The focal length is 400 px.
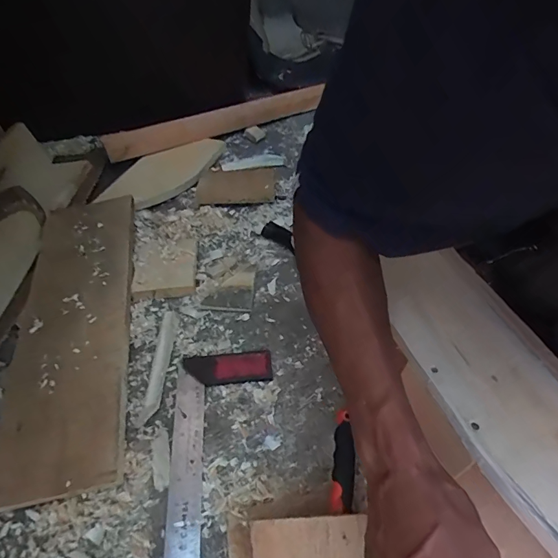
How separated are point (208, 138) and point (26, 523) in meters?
0.777

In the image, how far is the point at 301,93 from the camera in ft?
3.259

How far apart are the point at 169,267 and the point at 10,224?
0.818 ft

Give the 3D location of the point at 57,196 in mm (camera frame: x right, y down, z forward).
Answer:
(-441, -165, 789)

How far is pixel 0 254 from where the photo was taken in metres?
0.593

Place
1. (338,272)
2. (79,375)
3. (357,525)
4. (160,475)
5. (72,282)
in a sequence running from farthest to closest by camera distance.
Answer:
1. (72,282)
2. (79,375)
3. (160,475)
4. (357,525)
5. (338,272)

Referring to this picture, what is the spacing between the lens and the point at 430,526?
258mm

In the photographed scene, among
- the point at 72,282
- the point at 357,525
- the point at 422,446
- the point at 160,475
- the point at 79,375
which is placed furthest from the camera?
the point at 72,282

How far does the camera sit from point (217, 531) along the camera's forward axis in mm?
424

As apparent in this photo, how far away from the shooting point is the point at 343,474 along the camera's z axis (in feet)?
1.356

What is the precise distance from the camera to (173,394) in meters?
0.528

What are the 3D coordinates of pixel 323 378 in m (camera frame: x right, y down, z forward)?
(0.061, 0.134, 0.534)

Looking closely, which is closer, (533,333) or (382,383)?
(382,383)

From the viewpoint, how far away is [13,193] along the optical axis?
65.0cm

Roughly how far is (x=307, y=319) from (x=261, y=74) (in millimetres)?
768

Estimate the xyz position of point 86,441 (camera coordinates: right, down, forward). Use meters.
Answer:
(-0.228, 0.192, 0.469)

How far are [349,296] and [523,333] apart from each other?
0.186 meters

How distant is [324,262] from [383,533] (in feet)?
0.658

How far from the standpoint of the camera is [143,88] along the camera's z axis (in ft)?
3.709

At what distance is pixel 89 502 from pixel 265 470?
20.0 cm

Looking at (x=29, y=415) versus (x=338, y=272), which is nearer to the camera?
(x=338, y=272)

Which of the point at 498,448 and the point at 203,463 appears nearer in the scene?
the point at 498,448

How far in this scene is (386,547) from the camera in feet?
0.889
